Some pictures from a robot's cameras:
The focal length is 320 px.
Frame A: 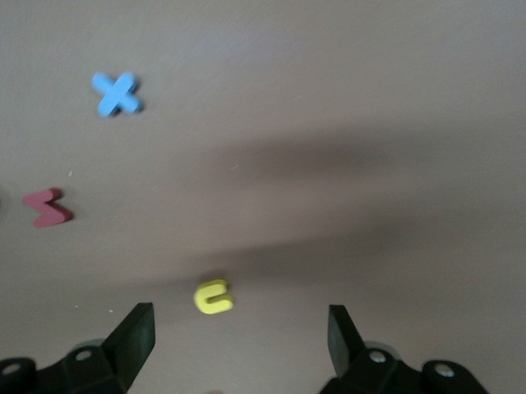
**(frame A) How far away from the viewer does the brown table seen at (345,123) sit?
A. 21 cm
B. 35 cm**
A.

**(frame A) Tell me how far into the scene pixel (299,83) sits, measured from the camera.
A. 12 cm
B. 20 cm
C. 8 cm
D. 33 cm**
B.

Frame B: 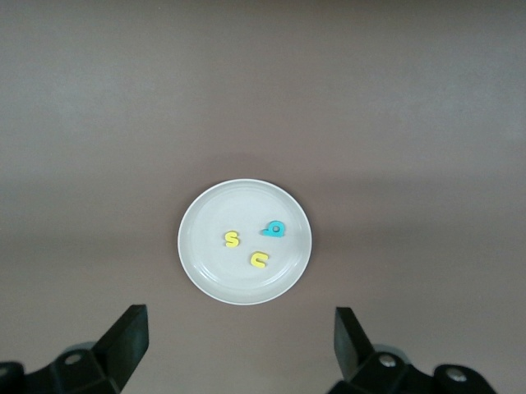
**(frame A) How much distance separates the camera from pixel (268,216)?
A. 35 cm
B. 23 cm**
B.

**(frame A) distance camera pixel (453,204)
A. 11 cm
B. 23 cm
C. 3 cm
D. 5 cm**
B.

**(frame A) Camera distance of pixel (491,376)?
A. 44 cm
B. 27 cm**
B.

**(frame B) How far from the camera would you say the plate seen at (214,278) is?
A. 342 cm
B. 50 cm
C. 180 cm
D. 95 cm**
B.

